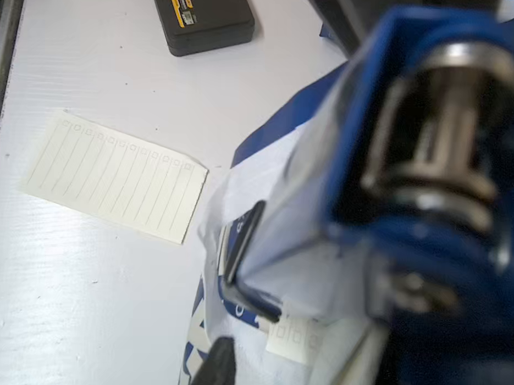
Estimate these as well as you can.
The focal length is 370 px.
Prompt: Quick one: is the thin white receipt @ (121, 179) under 40 mm wide?
Response: no

Prompt: What's the span of the thin white receipt @ (121, 179) along its longest direction? Measure in millimetres. Reply in plain English.
Response: Around 144 mm long.

